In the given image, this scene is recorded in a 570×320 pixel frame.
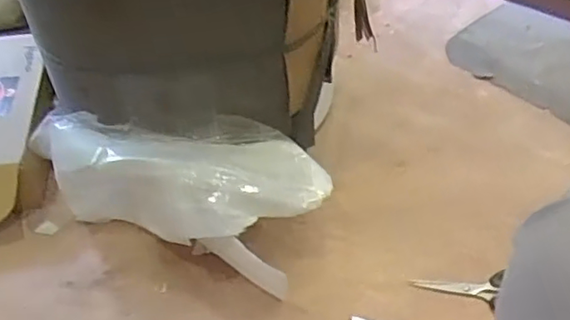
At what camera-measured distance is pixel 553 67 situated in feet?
2.865

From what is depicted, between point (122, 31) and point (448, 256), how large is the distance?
42.5cm

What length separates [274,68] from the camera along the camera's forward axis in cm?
64.1

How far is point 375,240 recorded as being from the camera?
68.8cm

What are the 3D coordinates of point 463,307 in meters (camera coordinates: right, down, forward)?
(0.184, 0.152, 0.624)

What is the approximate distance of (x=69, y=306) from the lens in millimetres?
638

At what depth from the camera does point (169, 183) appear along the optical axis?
618 millimetres

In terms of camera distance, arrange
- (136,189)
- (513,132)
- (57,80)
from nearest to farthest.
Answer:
(136,189) < (57,80) < (513,132)

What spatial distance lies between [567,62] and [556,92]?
0.062 meters

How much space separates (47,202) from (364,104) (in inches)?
16.84

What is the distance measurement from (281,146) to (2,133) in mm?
355

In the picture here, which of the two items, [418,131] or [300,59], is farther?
[418,131]

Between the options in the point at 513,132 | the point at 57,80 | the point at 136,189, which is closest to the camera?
the point at 136,189

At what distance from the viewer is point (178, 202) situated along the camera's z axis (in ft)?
2.033

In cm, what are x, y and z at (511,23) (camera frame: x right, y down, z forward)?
(35.5, -21.4, 94.7)

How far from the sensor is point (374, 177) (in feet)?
2.460

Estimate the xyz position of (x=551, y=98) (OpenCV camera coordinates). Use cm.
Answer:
(37.2, -8.5, 84.2)

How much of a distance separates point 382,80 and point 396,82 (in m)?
0.020

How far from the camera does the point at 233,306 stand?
63.4cm

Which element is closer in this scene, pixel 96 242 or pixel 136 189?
pixel 136 189

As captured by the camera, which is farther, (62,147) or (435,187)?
(435,187)

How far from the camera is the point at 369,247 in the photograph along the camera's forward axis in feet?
2.235

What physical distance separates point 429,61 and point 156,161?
475 millimetres
